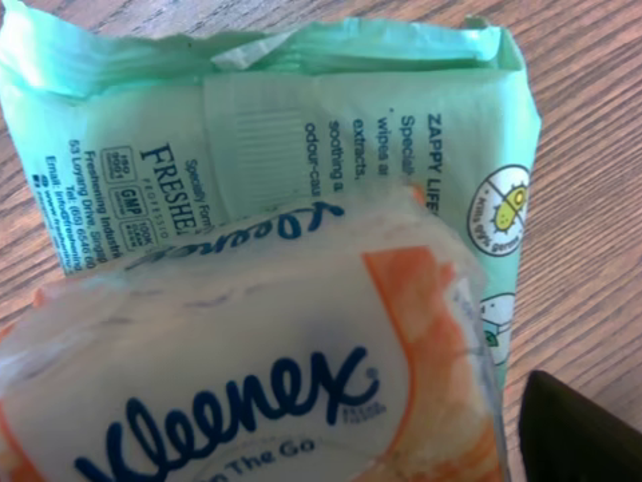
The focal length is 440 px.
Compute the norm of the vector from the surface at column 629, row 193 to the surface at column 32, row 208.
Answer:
about 9.8 inches
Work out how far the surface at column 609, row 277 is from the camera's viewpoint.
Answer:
about 8.3 inches
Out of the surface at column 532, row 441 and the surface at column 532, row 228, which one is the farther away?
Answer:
the surface at column 532, row 228
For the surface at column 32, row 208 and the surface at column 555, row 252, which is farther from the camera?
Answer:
the surface at column 555, row 252
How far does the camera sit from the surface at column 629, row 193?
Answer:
about 7.7 inches
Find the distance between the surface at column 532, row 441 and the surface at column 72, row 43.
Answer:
about 6.7 inches
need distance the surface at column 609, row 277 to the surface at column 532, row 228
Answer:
about 2.1 inches
